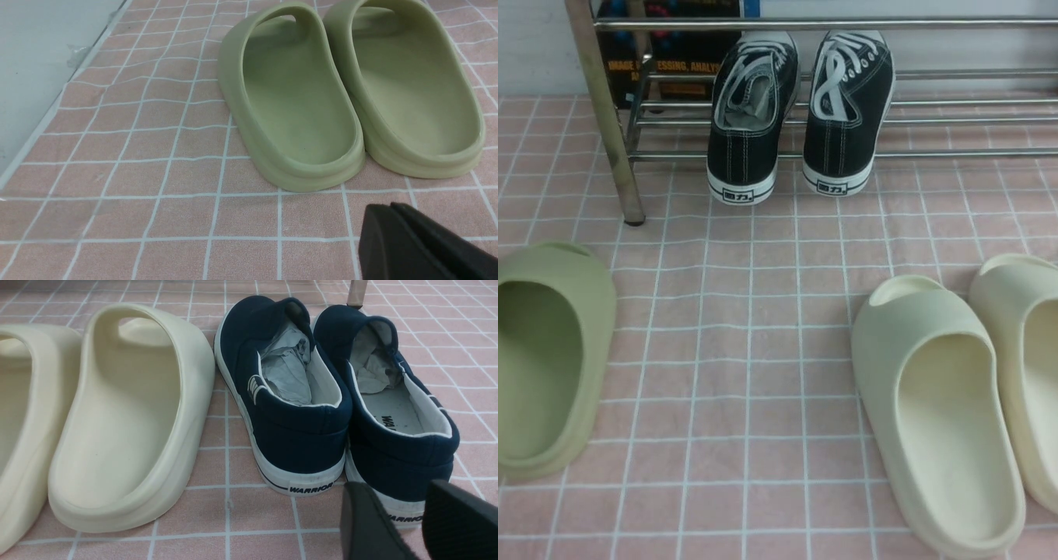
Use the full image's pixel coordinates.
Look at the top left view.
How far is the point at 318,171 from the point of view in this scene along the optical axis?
0.25 m

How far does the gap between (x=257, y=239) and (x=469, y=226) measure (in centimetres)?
14.1

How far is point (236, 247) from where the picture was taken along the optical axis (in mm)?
242

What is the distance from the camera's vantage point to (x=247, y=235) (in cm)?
24.7

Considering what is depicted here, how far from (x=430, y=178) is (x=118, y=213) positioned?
9.30 inches

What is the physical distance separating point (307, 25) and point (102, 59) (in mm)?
270

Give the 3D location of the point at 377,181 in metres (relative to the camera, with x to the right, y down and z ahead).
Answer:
(0.096, 0.029, 0.267)

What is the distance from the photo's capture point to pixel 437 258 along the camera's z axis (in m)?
0.09

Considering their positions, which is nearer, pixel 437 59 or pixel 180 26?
pixel 437 59

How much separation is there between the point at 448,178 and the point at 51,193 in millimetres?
316

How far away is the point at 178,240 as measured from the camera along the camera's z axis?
0.25m

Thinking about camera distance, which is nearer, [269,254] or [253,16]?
[269,254]

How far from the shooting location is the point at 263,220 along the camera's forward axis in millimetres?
255

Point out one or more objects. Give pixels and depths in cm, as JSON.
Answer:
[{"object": "green slides", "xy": [296, 101], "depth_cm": 31.6}]

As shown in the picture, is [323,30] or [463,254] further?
[323,30]

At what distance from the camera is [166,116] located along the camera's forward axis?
0.35 meters

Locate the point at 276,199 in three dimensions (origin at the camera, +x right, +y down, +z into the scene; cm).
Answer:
(1.9, 4.2, 26.6)

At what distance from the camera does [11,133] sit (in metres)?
0.40
